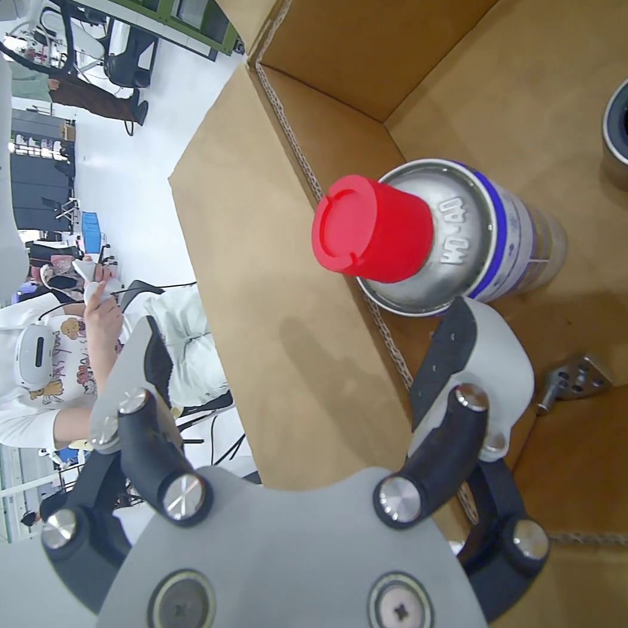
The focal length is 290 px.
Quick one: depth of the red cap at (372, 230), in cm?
8.9 cm
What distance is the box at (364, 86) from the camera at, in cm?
22.3 cm
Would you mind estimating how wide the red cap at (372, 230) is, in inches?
1.8 in
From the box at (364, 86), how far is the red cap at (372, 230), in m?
0.205 m
